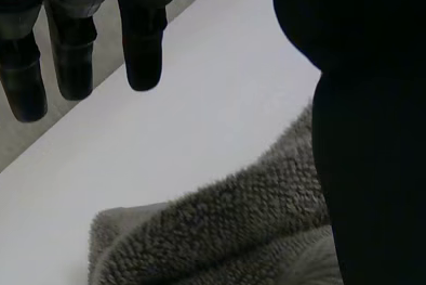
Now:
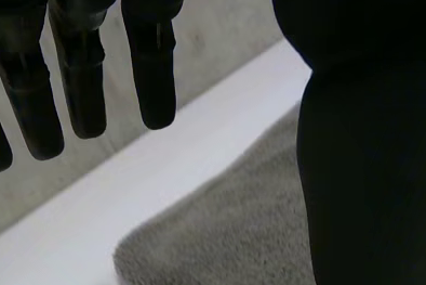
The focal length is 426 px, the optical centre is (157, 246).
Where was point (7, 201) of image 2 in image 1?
out of view
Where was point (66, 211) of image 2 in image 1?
[20, 179]
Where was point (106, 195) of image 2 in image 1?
[58, 157]
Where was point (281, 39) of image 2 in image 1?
out of view
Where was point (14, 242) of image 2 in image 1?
out of view
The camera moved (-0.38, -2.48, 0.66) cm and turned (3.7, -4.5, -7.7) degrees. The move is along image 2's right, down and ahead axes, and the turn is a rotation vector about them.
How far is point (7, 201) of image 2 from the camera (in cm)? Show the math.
Same point in image 1: out of view, so can't triangulate
Estimated depth ≈ 57.5 cm
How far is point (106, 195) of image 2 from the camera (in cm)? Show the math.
Same point in image 1: (58, 157)
Lens distortion: small
Corrected for the turn = (58, 157) rotated by (-3.7, 4.5, 7.7) degrees = (104, 176)
Shift in y = 176 - 195 = -19 px
Pixels from centre = 176 - 246 = -70 px
Depth = (focal length * move down - pixels from centre * move ahead) / shift = (426 * (-2.48) - (-70) * 0.66) / (-19) = (-1056.48 - (-46.2)) / (-19) = -1010.28 / (-19) = 53.2 cm
